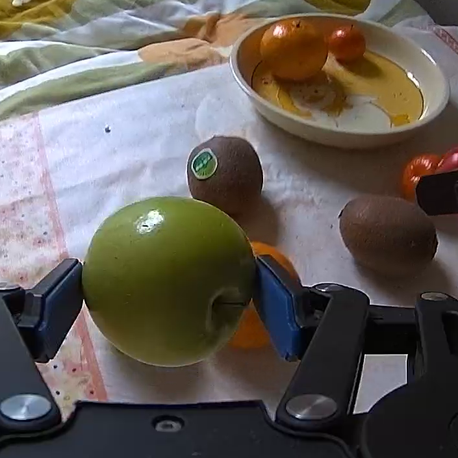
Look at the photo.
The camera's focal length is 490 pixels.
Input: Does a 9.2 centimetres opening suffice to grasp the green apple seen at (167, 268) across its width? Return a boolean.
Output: True
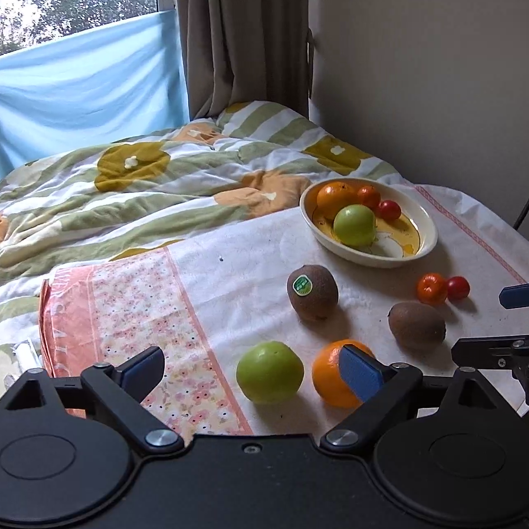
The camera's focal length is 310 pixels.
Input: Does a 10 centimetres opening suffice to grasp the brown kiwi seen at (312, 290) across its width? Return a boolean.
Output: True
